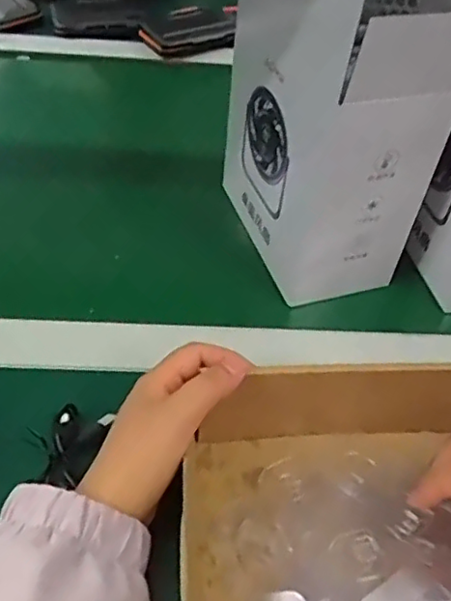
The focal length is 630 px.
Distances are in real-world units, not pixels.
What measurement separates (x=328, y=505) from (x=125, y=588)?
0.136 m

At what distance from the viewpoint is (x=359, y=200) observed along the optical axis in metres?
0.449

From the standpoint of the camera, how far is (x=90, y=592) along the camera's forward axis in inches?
11.38

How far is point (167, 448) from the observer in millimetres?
334

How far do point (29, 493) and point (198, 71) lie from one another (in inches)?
20.30

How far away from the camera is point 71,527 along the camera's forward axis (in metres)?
0.308

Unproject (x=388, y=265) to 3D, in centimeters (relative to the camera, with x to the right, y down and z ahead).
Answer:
(13.1, -2.9, 50.3)

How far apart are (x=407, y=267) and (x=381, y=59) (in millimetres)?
238

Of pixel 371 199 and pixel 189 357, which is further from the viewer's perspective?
pixel 371 199

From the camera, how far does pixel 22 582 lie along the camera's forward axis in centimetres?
27.7

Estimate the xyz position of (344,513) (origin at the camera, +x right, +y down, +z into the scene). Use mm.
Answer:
(70, 125, 381)

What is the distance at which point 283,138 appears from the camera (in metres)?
0.449

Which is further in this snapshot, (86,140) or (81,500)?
(86,140)

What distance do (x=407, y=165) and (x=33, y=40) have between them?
1.837ft

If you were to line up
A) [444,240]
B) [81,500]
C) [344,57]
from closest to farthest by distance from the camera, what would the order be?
[81,500] < [344,57] < [444,240]

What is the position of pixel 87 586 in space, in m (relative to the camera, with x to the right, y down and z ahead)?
(-0.061, 0.126, 0.290)

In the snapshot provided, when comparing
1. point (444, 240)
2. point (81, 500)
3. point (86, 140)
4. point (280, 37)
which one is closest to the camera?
point (81, 500)

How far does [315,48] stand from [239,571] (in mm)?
323

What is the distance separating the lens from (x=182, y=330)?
1.554ft

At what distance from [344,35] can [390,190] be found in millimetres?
116

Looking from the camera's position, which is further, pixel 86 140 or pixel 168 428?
pixel 86 140

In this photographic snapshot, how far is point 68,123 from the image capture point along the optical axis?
704 mm

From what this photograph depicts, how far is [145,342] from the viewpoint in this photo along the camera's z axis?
46.6 cm
